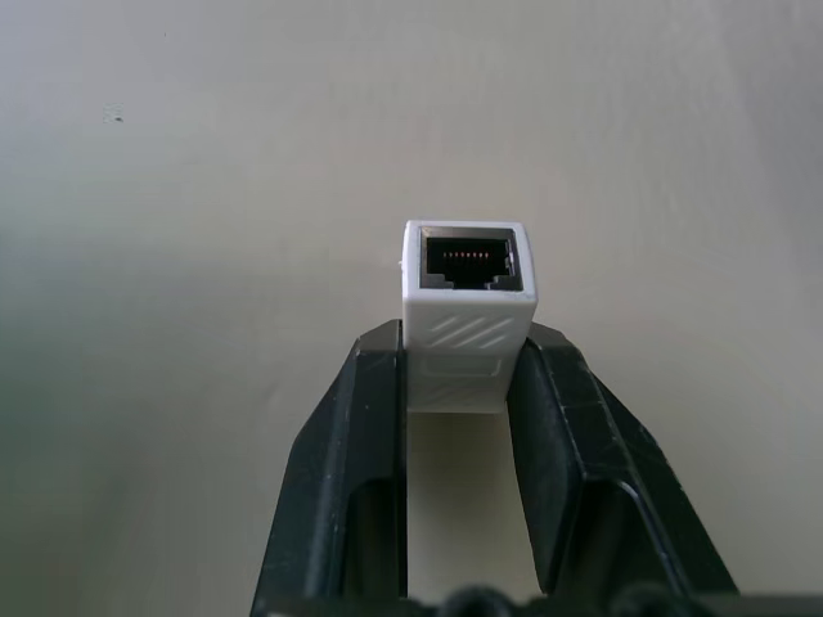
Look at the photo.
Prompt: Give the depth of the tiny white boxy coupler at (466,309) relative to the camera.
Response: 78 millimeters.

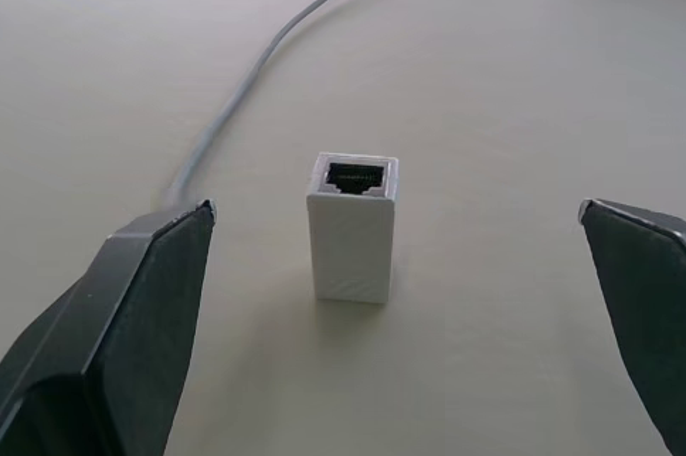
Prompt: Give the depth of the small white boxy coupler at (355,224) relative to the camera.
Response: 125 millimeters.

